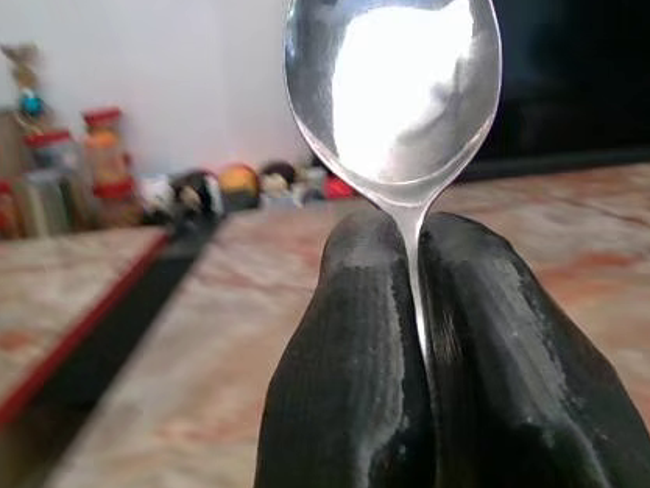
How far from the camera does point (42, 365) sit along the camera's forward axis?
2.020ft

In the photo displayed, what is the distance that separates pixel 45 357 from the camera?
623 millimetres

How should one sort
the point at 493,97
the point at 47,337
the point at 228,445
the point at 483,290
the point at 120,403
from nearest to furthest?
1. the point at 483,290
2. the point at 493,97
3. the point at 228,445
4. the point at 120,403
5. the point at 47,337

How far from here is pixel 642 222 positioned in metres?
0.739

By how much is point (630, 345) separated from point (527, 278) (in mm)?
465

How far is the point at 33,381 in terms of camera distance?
0.600 metres

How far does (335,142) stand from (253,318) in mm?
534

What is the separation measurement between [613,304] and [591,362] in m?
0.530

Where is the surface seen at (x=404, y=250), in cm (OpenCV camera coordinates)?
(1.1, 0.1, 9.1)

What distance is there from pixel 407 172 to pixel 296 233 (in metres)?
0.772

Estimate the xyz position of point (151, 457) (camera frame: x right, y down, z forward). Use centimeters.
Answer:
(-11.9, 14.6, 44.8)

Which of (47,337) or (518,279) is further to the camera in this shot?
(47,337)

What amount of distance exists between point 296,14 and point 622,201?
0.806 m

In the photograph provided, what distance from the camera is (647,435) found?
6.4cm

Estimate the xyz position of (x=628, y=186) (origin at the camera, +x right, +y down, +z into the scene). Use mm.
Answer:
(429, -82, 867)

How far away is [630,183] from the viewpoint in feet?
2.886

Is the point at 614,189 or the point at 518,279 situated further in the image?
the point at 614,189

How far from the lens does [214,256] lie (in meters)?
0.843

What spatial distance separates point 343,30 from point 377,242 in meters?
0.046

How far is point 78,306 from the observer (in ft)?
2.435

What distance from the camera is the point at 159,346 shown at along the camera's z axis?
0.604m

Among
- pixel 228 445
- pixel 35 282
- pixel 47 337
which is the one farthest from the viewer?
pixel 35 282
